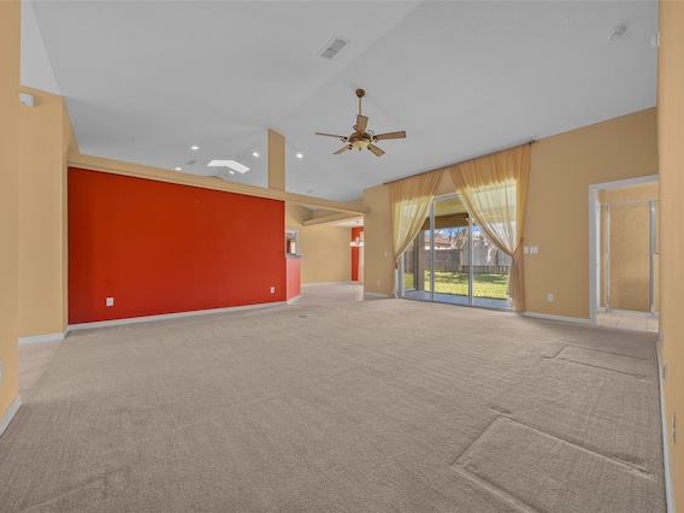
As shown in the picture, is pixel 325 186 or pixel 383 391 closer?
pixel 383 391

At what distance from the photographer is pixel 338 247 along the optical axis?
13475 millimetres

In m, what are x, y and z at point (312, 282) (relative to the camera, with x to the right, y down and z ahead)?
(-1.24, 1.11, 12.42)

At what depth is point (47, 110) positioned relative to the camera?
12.8 ft

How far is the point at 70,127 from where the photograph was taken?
4684mm

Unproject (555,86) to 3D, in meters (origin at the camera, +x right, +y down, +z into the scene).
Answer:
(2.96, -2.36, 3.99)

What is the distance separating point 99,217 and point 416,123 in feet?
17.8

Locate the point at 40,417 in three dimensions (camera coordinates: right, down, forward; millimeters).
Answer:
(-1912, 1021, 1895)

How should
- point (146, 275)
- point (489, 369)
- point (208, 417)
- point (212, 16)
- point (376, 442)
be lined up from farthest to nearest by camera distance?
point (146, 275)
point (212, 16)
point (489, 369)
point (208, 417)
point (376, 442)

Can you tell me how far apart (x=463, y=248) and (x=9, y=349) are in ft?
21.7

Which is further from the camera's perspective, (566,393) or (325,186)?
(325,186)

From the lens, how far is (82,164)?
4.30 meters

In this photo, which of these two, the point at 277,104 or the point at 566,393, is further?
the point at 277,104

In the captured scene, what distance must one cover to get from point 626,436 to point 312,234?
11.4 m

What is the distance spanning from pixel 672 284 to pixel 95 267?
20.2 feet

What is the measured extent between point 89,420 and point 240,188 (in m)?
4.71

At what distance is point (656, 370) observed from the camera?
251cm

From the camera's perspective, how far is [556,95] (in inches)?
163

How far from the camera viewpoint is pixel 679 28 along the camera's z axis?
41.5 inches

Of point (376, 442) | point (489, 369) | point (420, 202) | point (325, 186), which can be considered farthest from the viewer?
point (325, 186)

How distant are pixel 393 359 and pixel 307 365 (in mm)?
839

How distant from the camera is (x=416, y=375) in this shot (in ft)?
8.14

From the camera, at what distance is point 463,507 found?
1.16 meters
